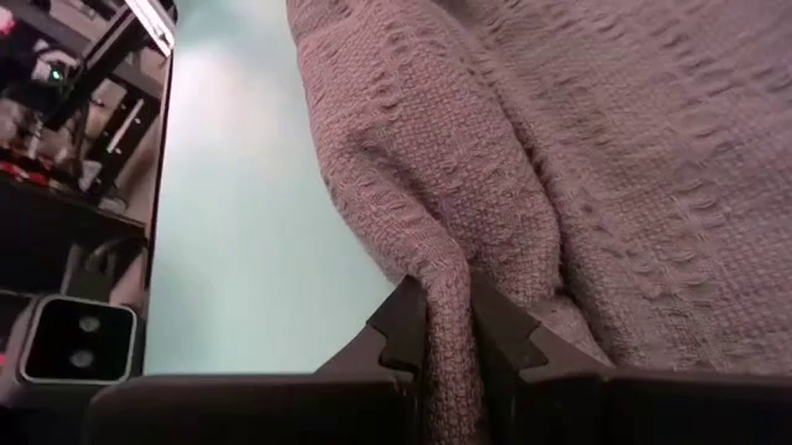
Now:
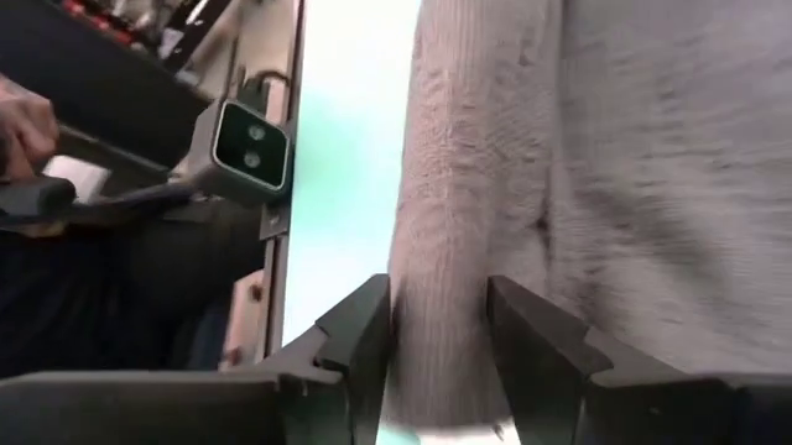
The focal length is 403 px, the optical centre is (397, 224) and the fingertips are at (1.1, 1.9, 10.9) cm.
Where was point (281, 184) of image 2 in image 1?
[125, 374]
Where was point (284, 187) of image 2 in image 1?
[127, 378]
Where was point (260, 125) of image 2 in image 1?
[94, 315]
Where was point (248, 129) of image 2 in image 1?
[78, 321]
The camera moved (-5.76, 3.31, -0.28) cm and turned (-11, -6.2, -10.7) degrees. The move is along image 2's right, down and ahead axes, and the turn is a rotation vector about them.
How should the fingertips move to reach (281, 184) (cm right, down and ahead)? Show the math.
Match in image 1: (125, 374)
Lens distortion: small
With the camera's turn undone = (125, 374) rotated by (11, 6.2, 10.7) degrees = (179, 242)
Shift in x = 179 − 281 = -102 px
Pixels from centre = 179 − 397 = -218 px
Depth = (focal length × move right − pixels from centre × move ahead) ÷ shift = (403 × (-5.76) − (-218) × (-0.28)) ÷ (-102) = (-2321.28 − 61.04) ÷ (-102) = -2382.32 ÷ (-102) = 23.4 cm
Right of the camera = (x − centre x) × depth ÷ focal length = (281 − 397) × 23.4 ÷ 403 = -6.7 cm
Down from the camera = (y − centre y) × depth ÷ focal length = (184 − 224) × 23.4 ÷ 403 = -2.3 cm
Offset = (right, down, depth) − fingertips = (-6.7, -2.3, 23.4) − (1.1, 1.9, 10.9) = (-7.8, -4.2, 12.5) cm
Between the fingers? no
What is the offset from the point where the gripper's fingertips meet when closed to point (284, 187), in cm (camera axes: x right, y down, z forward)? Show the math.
Match in image 1: (127, 378)
Lens distortion: small
With the camera's turn undone = (127, 378) rotated by (11, 6.2, 10.7) degrees = (181, 245)
Shift in x = 181 − 284 = -103 px
Pixels from centre = 181 − 397 = -216 px
Depth = (focal length × move right − pixels from centre × move ahead) ÷ shift = (403 × (-5.76) − (-216) × (-0.28)) ÷ (-103) = (-2321.28 − 60.48) ÷ (-103) = -2381.76 ÷ (-103) = 23.1 cm
Right of the camera = (x − centre x) × depth ÷ focal length = (284 − 397) × 23.1 ÷ 403 = -6.5 cm
Down from the camera = (y − centre y) × depth ÷ focal length = (187 − 224) × 23.1 ÷ 403 = -2.1 cm
Offset = (right, down, depth) − fingertips = (-6.5, -2.1, 23.1) − (1.1, 1.9, 10.9) = (-7.6, -4.0, 12.2) cm
Between the fingers? no
